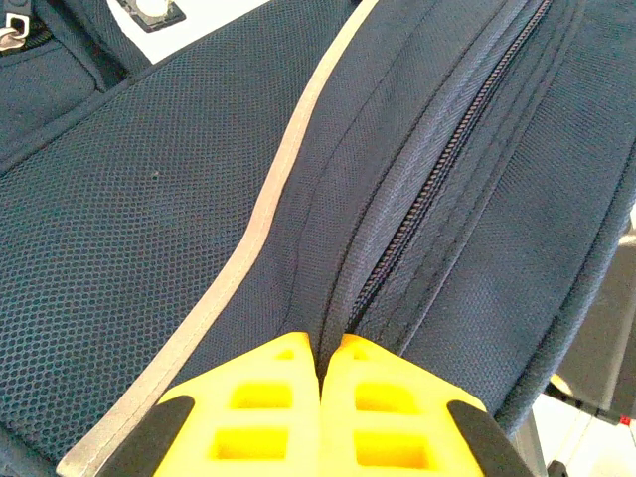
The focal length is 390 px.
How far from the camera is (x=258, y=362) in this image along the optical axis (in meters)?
0.076

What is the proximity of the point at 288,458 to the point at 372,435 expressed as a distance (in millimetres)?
14

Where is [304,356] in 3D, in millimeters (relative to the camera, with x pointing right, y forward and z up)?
(-2, 79, -24)

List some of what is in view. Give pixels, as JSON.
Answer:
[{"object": "zipper", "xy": [437, 189]}]

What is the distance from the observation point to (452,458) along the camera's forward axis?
0.051 m

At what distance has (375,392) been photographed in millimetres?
71

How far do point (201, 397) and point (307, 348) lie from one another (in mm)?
25

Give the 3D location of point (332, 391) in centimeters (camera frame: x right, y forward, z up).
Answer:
(0.3, 6.6, -2.6)

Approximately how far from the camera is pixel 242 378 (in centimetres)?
7.1

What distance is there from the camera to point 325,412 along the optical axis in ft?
0.199

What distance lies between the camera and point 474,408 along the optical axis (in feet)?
0.201

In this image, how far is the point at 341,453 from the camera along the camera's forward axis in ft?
0.169

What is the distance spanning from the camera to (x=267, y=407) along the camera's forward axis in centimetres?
7.2

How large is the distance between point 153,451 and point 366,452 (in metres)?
0.030

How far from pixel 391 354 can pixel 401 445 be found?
0.022 metres
